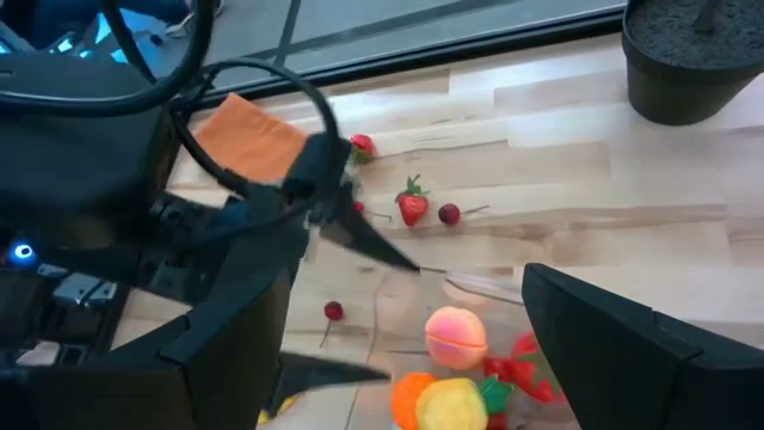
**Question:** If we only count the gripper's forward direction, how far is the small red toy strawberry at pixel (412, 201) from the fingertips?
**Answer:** 29.7 centimeters more.

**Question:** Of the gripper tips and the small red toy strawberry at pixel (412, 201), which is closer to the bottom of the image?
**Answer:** The gripper tips are nearer the bottom of the image than the small red toy strawberry at pixel (412, 201).

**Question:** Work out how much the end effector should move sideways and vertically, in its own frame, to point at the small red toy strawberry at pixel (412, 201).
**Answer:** Move the gripper 2.3 centimeters to the right and 7.8 centimeters down.

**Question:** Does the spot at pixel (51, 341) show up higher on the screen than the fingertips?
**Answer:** No.

